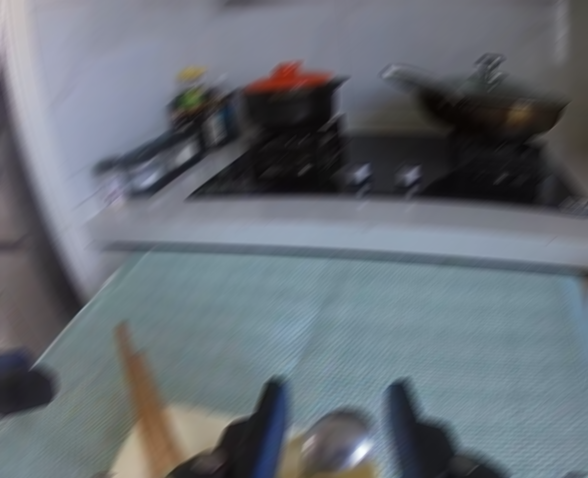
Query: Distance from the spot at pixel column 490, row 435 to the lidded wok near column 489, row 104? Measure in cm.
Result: approx. 50.6 centimetres
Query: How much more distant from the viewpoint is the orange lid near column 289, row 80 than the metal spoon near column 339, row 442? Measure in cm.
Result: approx. 55.3 centimetres
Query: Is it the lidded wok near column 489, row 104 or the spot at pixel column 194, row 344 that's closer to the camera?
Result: the spot at pixel column 194, row 344
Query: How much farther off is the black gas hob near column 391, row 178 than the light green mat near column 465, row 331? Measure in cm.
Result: approx. 25.6 centimetres
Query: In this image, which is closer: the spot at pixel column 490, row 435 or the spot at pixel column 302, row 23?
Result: the spot at pixel column 490, row 435
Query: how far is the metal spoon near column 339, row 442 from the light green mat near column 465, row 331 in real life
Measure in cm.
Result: approx. 28.0 centimetres
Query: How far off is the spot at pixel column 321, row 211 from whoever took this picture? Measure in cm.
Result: approx. 59.0 centimetres
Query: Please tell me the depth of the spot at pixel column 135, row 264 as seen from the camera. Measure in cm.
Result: approx. 65.6 centimetres
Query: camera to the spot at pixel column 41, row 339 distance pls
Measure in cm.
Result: approx. 102.8 centimetres
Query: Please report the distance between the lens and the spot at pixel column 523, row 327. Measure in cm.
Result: approx. 38.3 centimetres
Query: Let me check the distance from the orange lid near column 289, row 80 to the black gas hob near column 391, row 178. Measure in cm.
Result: approx. 29.7 centimetres
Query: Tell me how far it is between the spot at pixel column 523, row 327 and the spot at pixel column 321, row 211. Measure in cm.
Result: approx. 34.1 centimetres
